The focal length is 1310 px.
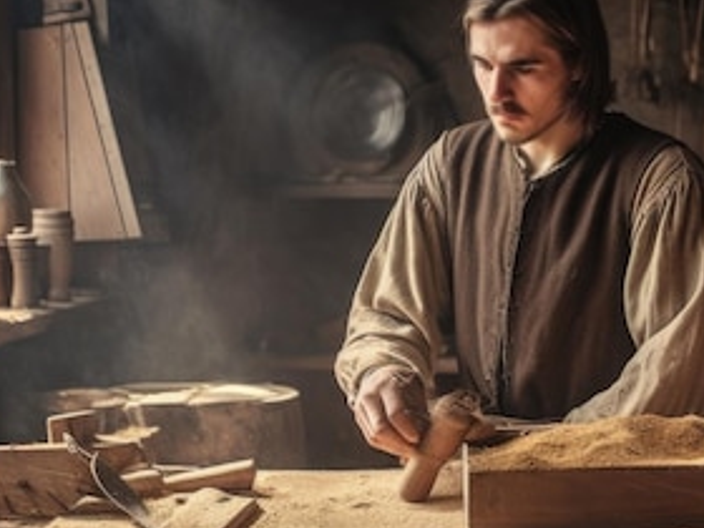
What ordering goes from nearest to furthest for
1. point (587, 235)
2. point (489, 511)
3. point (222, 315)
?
point (489, 511) < point (587, 235) < point (222, 315)

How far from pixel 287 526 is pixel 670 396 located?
2.90ft

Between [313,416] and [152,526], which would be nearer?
[152,526]

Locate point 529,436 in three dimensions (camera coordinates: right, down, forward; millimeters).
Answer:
(317, 309, 2333)

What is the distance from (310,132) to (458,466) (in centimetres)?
303

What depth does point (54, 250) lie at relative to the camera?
13.2ft

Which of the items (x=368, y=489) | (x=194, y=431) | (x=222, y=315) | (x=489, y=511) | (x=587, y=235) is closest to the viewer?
(x=489, y=511)

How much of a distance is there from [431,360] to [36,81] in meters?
1.87

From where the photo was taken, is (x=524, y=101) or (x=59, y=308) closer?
(x=524, y=101)

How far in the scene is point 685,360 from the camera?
2673 millimetres

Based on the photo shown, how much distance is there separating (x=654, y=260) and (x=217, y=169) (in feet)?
8.96

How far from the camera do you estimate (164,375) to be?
476cm

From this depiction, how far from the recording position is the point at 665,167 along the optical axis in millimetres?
2925

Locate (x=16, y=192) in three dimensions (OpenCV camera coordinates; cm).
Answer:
(-94, -20, 389)

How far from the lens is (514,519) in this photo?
6.97 ft

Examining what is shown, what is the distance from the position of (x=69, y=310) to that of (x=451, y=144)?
4.50 ft

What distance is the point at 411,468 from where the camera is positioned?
2.36 meters

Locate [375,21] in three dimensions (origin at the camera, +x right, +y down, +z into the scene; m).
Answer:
(0.10, -1.01, 5.55)

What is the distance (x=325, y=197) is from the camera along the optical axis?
542 centimetres

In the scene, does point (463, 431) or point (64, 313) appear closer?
point (463, 431)

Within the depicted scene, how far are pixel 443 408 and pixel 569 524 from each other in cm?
33

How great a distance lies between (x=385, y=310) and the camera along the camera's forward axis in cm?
308

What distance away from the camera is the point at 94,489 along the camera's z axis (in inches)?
107
